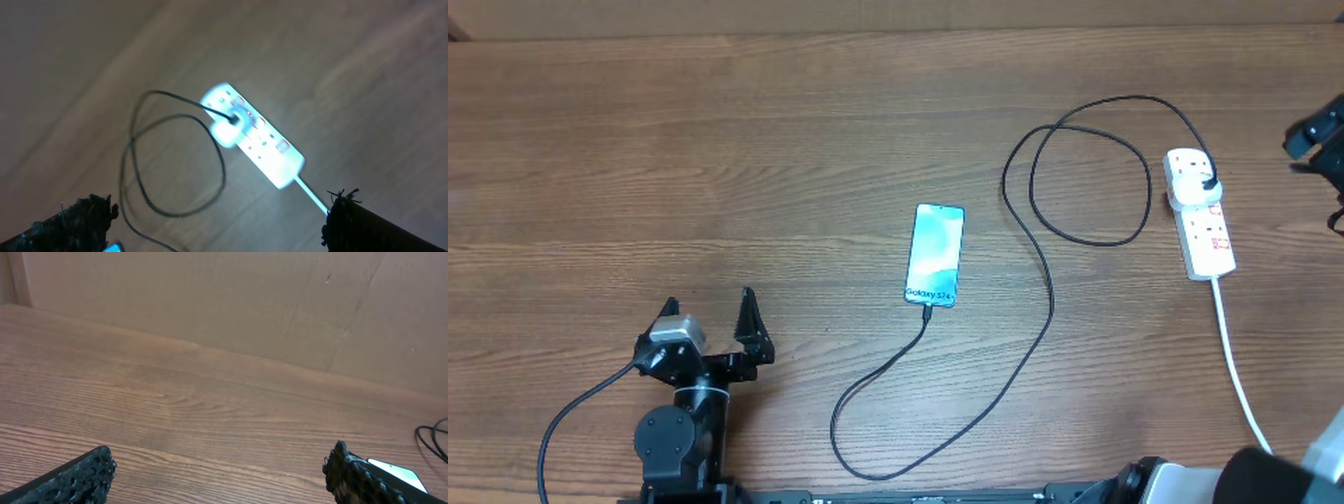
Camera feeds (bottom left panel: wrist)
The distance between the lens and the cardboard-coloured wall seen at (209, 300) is 57.1 centimeters.
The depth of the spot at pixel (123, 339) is 55.0 centimeters.
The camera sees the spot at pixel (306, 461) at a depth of 33.2 centimeters.
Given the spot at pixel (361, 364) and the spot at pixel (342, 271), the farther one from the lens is the spot at pixel (361, 364).
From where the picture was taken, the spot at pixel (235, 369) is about 53.7 centimeters away.
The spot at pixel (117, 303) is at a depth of 58.3 centimeters.
